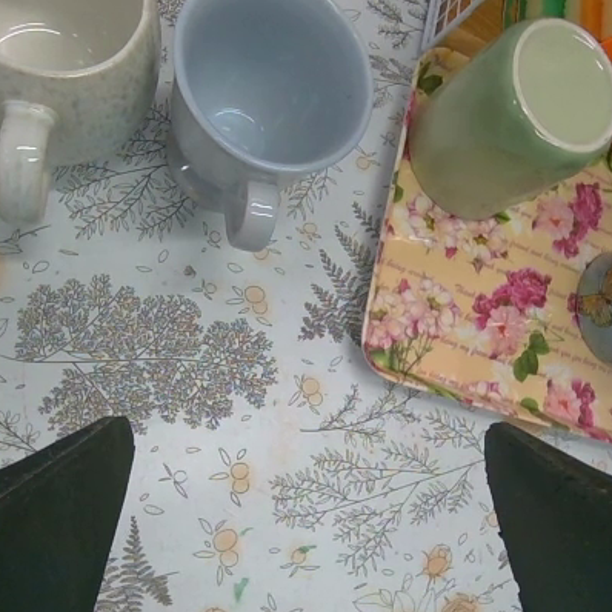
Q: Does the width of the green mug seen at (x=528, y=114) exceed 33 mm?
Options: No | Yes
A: Yes
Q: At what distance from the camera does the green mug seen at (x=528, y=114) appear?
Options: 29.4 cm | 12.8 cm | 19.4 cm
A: 29.4 cm
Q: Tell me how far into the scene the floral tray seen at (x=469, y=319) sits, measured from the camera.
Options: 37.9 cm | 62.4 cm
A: 37.9 cm
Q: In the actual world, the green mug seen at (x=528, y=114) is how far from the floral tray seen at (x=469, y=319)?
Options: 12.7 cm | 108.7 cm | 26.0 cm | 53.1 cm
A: 12.7 cm
